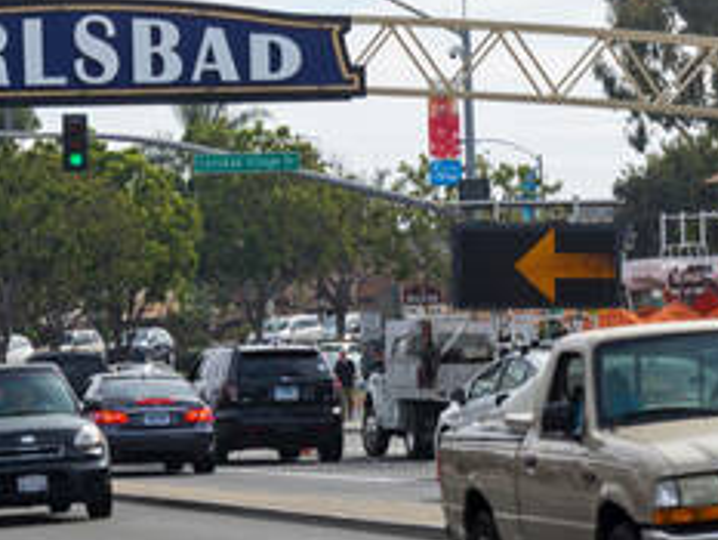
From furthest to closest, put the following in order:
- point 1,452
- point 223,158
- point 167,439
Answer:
1. point 223,158
2. point 167,439
3. point 1,452

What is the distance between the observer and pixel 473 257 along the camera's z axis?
33330 millimetres

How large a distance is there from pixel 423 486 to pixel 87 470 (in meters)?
6.97

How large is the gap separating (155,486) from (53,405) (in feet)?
19.8

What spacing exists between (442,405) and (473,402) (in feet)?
46.2

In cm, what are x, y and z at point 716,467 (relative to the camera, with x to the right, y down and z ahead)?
(175, 97, 1314)

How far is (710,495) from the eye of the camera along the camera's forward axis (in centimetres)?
1311

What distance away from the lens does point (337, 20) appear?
44294 millimetres

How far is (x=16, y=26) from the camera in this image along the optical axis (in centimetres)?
4331

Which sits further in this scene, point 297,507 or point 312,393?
point 312,393

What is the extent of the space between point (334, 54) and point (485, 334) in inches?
208

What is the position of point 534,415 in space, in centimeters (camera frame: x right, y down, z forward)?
(98, 81, 1493)

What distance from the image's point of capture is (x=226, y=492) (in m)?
32.5

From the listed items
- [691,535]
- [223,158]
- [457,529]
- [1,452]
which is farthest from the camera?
[223,158]

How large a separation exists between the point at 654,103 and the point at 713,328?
3039 cm

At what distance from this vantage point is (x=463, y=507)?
1618 cm

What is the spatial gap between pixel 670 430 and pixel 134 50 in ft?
100

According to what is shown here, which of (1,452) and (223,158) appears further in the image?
(223,158)

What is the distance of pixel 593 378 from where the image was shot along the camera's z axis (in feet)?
47.3

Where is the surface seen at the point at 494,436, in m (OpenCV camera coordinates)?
(0.79, 0.97, 15.63)

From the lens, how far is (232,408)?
42.9m

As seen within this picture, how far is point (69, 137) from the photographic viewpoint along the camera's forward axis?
164 ft

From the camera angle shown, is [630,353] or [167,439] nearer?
[630,353]
